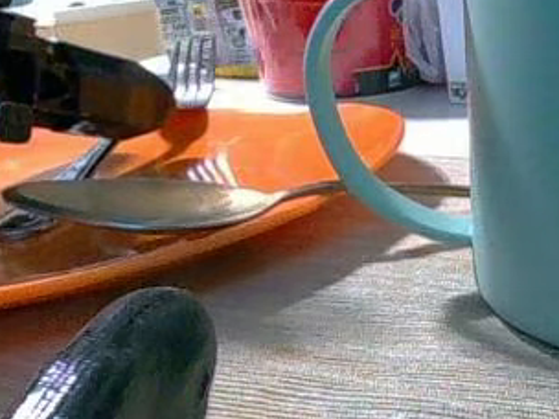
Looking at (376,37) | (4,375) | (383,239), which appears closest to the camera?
(4,375)

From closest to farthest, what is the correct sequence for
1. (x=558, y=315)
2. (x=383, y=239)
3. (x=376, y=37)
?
(x=558, y=315) < (x=383, y=239) < (x=376, y=37)

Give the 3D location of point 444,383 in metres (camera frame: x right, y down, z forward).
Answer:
(0.028, 0.030, 0.126)

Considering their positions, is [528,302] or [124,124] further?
[124,124]

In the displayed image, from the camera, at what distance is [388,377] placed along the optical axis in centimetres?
13.1

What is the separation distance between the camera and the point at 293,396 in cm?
13.0

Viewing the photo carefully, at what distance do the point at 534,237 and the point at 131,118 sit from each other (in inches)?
6.76

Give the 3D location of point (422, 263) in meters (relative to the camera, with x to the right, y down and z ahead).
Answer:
(0.034, 0.013, 0.177)

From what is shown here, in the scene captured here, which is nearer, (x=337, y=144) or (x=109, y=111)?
(x=337, y=144)

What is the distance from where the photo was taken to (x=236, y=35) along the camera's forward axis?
0.537m

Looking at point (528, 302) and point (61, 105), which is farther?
point (61, 105)

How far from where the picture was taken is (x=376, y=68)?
0.416 metres

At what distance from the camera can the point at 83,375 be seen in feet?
0.244

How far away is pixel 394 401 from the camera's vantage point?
123 millimetres

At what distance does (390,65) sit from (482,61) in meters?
0.292

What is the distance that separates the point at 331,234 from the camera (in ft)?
0.661

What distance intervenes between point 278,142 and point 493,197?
157 mm

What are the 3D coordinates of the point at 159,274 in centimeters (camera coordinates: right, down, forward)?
(-2.9, 1.6, 18.7)

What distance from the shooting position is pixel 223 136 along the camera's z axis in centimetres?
30.7

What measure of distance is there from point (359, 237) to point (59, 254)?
0.261 feet

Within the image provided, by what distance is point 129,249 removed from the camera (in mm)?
200

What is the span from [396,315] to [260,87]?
0.364 meters

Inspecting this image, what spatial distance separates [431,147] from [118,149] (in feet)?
0.396
